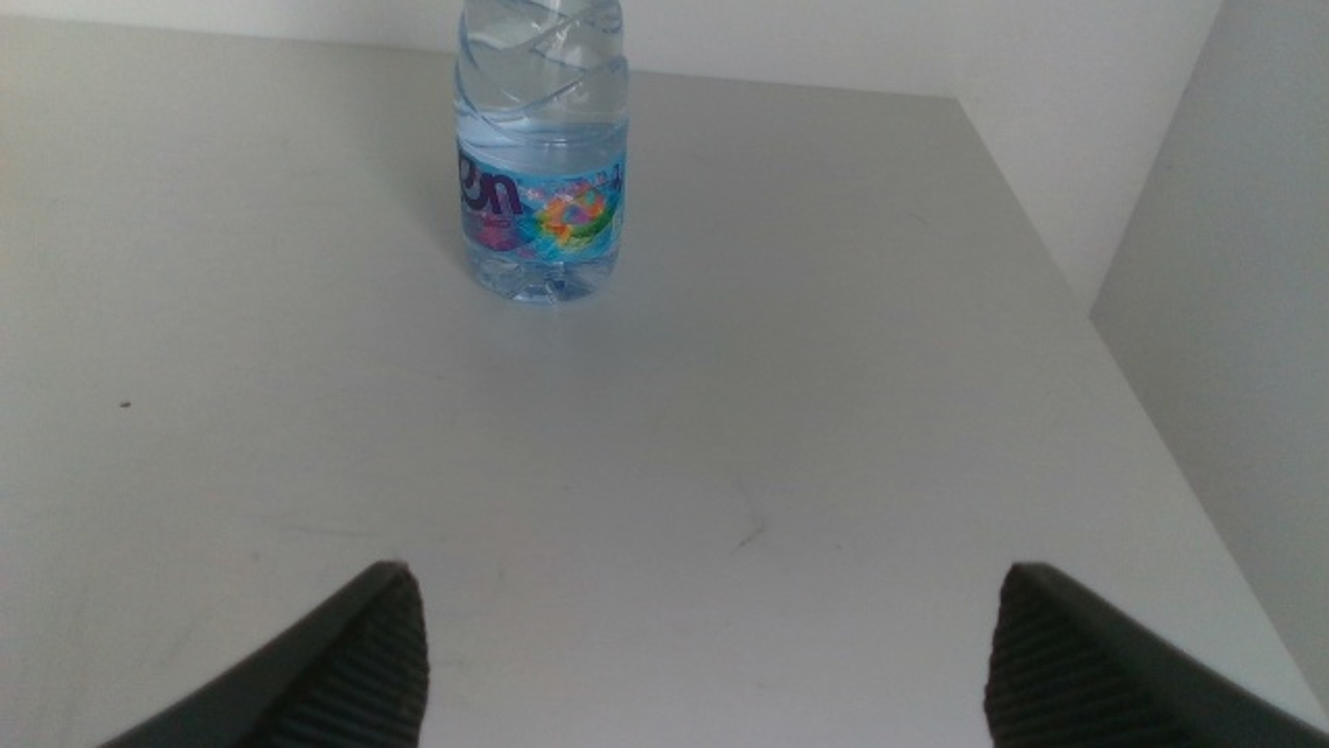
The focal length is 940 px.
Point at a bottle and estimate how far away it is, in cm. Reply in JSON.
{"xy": [543, 63], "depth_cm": 32.3}
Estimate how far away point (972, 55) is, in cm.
58.0
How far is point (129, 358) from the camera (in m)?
0.331
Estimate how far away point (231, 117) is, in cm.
49.1
